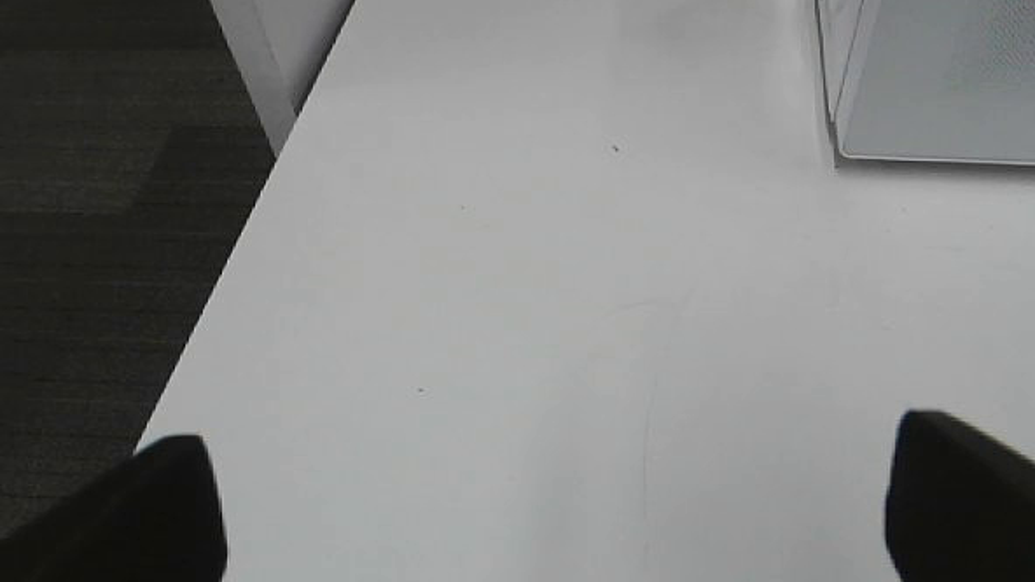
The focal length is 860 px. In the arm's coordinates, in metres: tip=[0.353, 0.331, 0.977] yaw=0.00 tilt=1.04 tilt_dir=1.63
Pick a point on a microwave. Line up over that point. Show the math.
Microwave: pixel (969, 51)
Where the gripper would land: below the image
Gap right in the image ≈ 0.198 m
Gap up in the image ≈ 0.331 m
Image right, in the arm's axes = (cos(yaw), sin(yaw)) = (cos(0.00), sin(0.00)) = (1.000, 0.000)
Image up, in the arm's axes = (-sin(yaw), cos(yaw)) = (0.000, 1.000)
Move = gap right × image right + gap up × image up = 0.198 × (1.000, 0.000) + 0.331 × (0.000, 1.000) = (0.198, 0.331) m
Target = tip + move = (0.353, 0.331) + (0.198, 0.331) = (0.551, 0.662) m
Distance to move = √(0.198² + 0.331²) = 0.386 m
Lined up already (within 0.02 m)? 0.386 ≥ 0.02, so no
